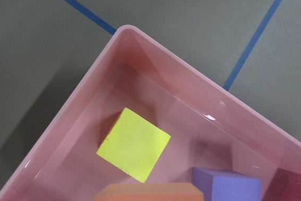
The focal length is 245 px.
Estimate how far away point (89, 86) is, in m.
0.263
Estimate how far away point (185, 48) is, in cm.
36.0
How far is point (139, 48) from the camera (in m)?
0.278
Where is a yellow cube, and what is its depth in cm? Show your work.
Position in the image: (134, 144)
Edge pixels: (109, 129), (157, 160)
Apparent size = sqrt((157 - 109)^2 + (160 - 129)^2) = 57 px
True size ≈ 6.4 cm
Distance from the camera = focal length * true size / apparent size = 245 * 6.4 / 57 = 27.5 cm
